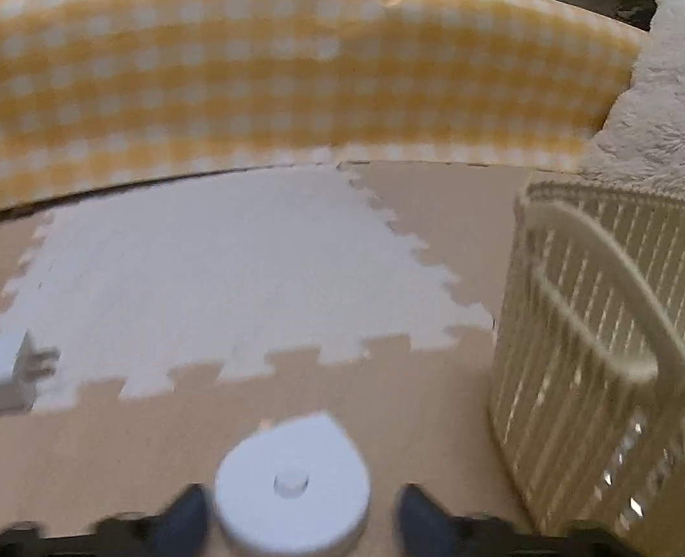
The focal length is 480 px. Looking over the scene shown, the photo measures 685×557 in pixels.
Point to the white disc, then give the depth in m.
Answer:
(293, 493), 0.140 m

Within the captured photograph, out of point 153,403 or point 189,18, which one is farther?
point 189,18

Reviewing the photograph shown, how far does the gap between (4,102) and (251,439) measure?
402 millimetres

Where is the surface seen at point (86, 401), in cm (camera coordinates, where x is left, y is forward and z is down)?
(11.7, 19.2, 5.2)

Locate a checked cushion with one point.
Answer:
(209, 87)

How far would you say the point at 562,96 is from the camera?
50.7 cm

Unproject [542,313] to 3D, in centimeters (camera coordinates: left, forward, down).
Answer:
(-5.9, 13.2, 0.8)

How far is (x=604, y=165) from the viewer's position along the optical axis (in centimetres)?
52.1

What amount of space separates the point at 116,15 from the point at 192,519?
1.327ft

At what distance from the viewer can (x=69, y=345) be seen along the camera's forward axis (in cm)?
22.7

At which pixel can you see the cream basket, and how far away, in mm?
(628, 403), 96 mm

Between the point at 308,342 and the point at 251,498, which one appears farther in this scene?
the point at 308,342

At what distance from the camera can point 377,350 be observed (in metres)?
0.232

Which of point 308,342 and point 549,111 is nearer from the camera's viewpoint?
point 308,342

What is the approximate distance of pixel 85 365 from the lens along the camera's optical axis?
21.4 centimetres

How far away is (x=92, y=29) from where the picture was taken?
33.7cm

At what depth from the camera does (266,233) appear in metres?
0.344

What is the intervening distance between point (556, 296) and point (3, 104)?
45.9 cm

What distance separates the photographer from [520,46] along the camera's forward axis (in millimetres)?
450

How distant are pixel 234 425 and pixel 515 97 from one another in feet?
1.563

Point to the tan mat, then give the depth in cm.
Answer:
(151, 461), 16.6 cm
